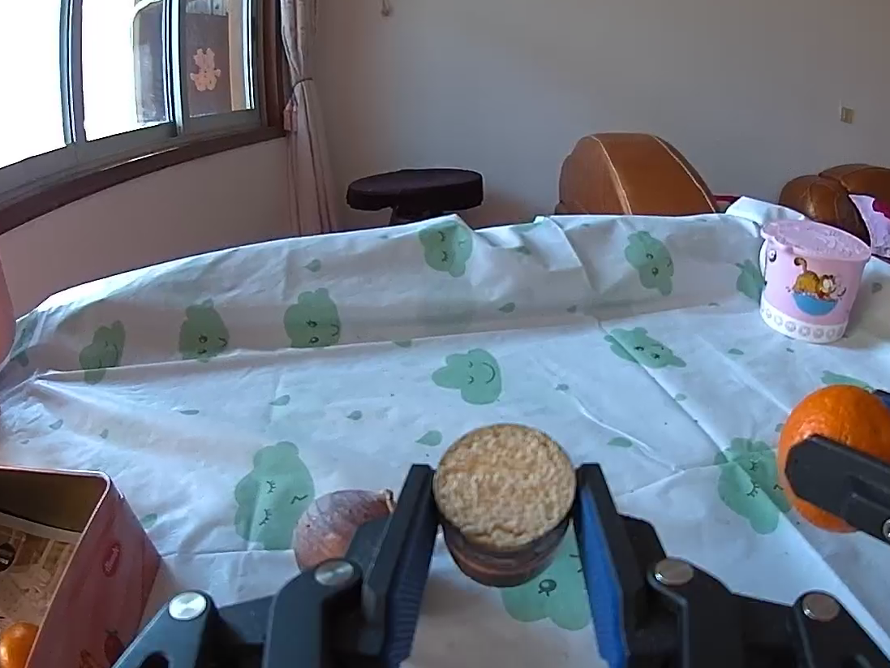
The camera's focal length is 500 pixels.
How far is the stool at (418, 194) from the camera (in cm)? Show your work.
True size: about 56.9 cm
Opposite edges: (350, 207), (483, 182)
Size in the image = sqrt((483 - 350)^2 + (207 - 182)^2) = 135 px
Depth = focal length * true size / size in the image = 500 * 56.9 / 135 = 210.7 cm
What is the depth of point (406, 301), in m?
0.37
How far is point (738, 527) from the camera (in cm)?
19.9
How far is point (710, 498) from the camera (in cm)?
21.6
